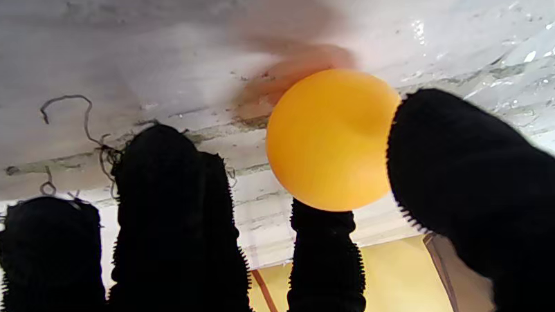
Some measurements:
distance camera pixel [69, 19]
Looks like 7 centimeters.
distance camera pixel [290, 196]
Looks like 23 centimeters.
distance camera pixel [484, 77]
Looks like 16 centimeters.
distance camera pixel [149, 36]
Looks like 8 centimeters.
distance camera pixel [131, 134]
Looks like 11 centimeters.
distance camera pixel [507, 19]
Looks like 13 centimeters.
